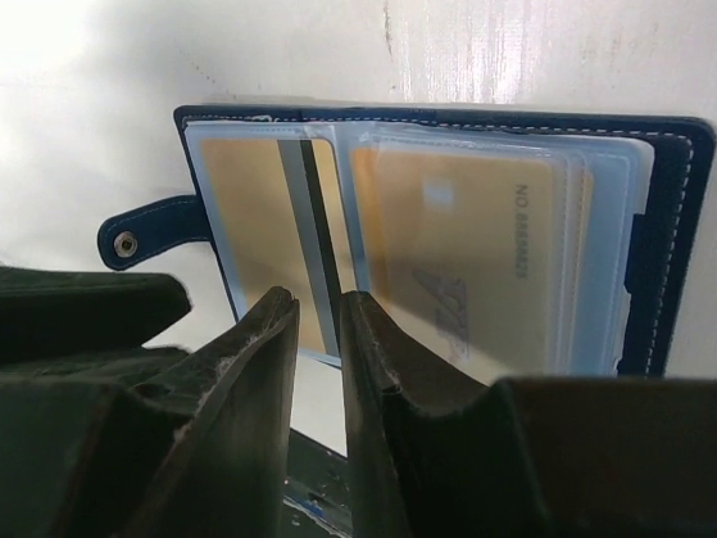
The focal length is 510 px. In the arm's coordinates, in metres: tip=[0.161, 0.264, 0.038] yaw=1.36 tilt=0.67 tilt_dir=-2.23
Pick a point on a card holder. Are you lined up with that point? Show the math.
Card holder: at (627, 175)
Spot straight below the gripper: (354, 267)
Error right in the image ≈ 0.064 m
Error up in the image ≈ 0.049 m
Image right, in the arm's axes = (cos(yaw), sin(yaw)) = (cos(1.36), sin(1.36)) = (0.209, 0.978)
Image up, in the arm's axes = (-sin(yaw), cos(yaw)) = (-0.978, 0.209)
Move = error right × image right + error up × image up = 0.064 × (0.209, 0.978) + 0.049 × (-0.978, 0.209) = (-0.035, 0.073) m
Target = tip + move = (0.161, 0.264) + (-0.035, 0.073) = (0.126, 0.337) m
Length of the move = √((-0.035)² + 0.073²) = 0.081 m
Lined up (within 0.02 m)? 0.081 ≥ 0.02, so no
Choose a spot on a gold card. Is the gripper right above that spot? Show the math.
Gold card: at (455, 226)
Spot straight below the gripper: (354, 267)
Error right in the image ≈ 0.030 m
Error up in the image ≈ 0.027 m
Image right, in the arm's axes = (cos(yaw), sin(yaw)) = (cos(1.36), sin(1.36)) = (0.209, 0.978)
Image up, in the arm's axes = (-sin(yaw), cos(yaw)) = (-0.978, 0.209)
Move = error right × image right + error up × image up = 0.030 × (0.209, 0.978) + 0.027 × (-0.978, 0.209) = (-0.020, 0.035) m
Target = tip + move = (0.161, 0.264) + (-0.020, 0.035) = (0.141, 0.299) m
Length of the move = √((-0.020)² + 0.035²) = 0.040 m
Lined up (within 0.02 m)? 0.040 ≥ 0.02, so no
